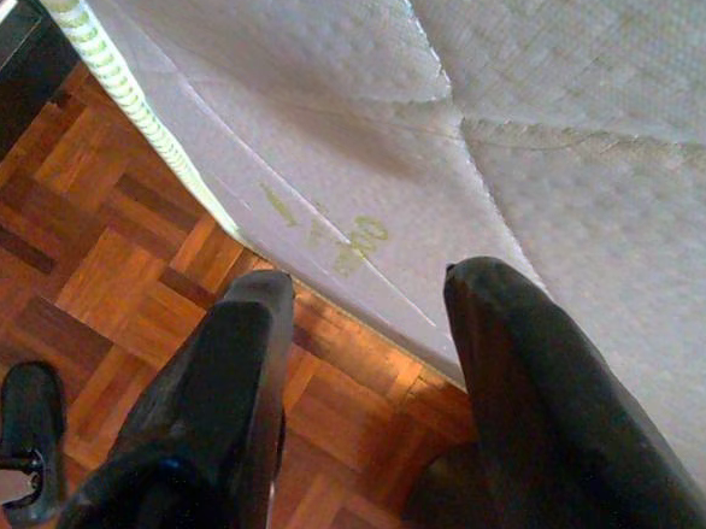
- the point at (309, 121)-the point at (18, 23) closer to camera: the point at (309, 121)
